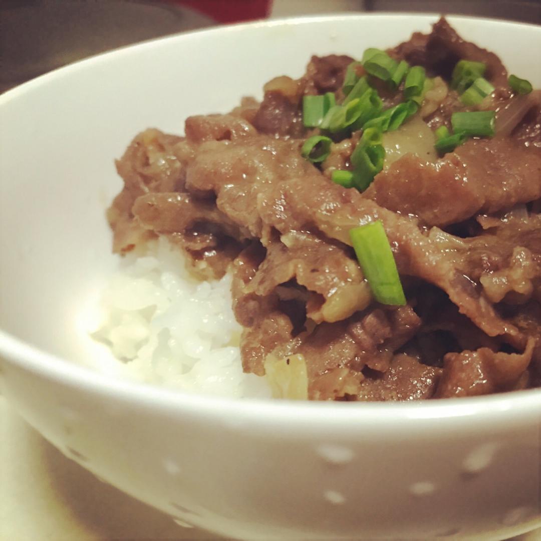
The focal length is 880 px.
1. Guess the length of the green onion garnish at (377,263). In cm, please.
roughly 1.9 centimeters
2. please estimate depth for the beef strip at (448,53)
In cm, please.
roughly 24.1 centimeters
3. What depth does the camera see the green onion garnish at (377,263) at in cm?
roughly 18.9 centimeters
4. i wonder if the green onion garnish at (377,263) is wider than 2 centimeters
nope
